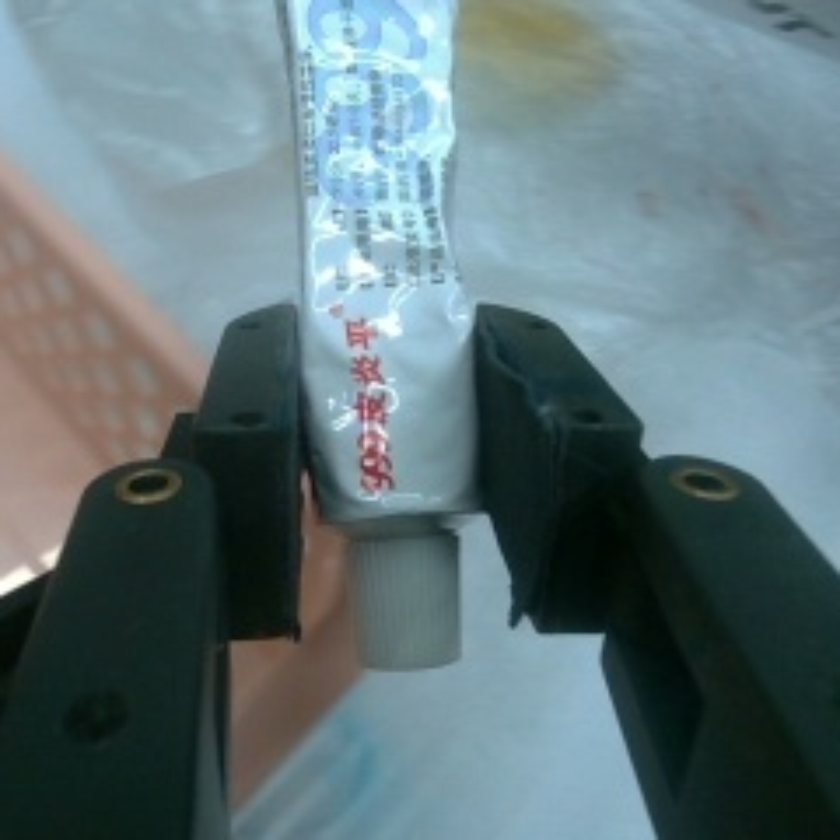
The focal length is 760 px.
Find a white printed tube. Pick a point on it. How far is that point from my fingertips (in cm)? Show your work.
Where the fingertips would meet: at (380, 387), depth ≈ 10.8 cm
White printed tube: at (390, 313), depth ≈ 8.7 cm
Ahead = object depth − fingertip depth = 8.7 − 10.8 = -2.1 cm
Right of the fingertips ≈ 0.0 cm
Down from the fingertips ≈ -0.8 cm
Total distance = √(ahead² + right² + down²) = √((-2.1)² + 0.0² + (-0.8)²) = 2.2 cm
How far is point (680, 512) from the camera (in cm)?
6.1
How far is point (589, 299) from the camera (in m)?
0.28
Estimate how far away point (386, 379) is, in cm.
8.5
